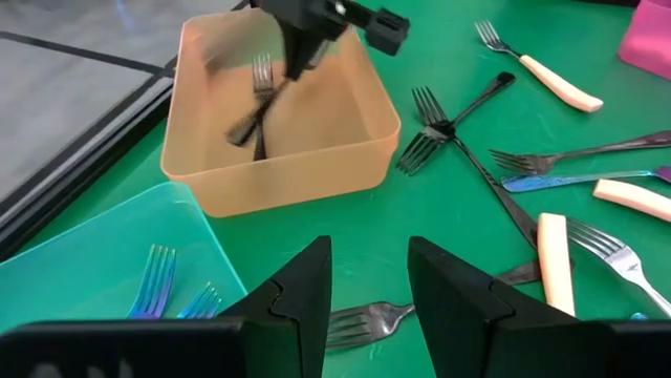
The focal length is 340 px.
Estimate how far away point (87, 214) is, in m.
0.314
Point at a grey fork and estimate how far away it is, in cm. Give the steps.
Location: (362, 324)
Edges: (365, 305), (373, 341)
Apparent span = √((373 - 365)² + (341 - 305)²) = 37 px
Physical span ≈ 2.4 cm
Distance = focal length × physical span / apparent span = 340 × 2.4 / 37 = 22.1 cm
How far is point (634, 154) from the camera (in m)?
0.321
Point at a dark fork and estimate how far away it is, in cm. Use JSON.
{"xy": [532, 164], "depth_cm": 31.8}
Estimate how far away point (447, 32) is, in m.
0.473
